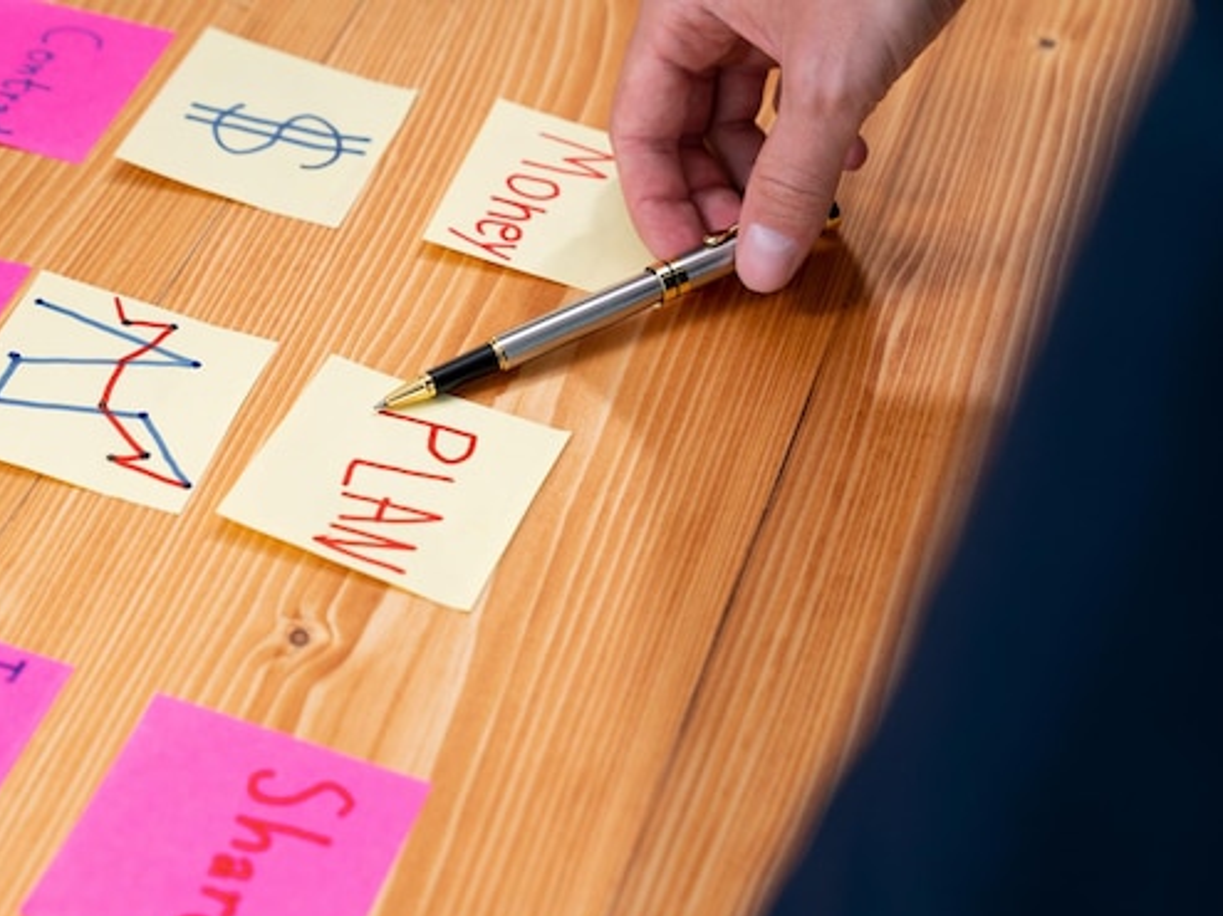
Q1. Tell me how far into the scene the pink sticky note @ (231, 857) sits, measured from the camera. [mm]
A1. 666 mm

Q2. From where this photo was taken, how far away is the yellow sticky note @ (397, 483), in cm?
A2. 74 cm

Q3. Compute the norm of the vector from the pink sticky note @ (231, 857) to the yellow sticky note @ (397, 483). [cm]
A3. 12 cm

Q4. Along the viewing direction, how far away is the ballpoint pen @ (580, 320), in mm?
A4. 768 mm

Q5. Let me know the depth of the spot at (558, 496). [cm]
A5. 74 cm

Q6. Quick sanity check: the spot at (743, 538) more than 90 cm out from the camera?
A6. no

